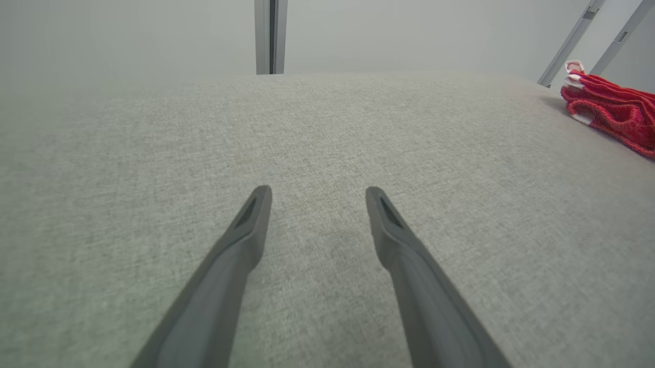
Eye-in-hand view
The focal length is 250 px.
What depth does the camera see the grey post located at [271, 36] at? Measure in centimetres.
52.9
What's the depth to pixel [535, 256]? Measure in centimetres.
12.0
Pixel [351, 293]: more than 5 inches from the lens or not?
no
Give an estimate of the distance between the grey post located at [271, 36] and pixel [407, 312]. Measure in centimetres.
59.1
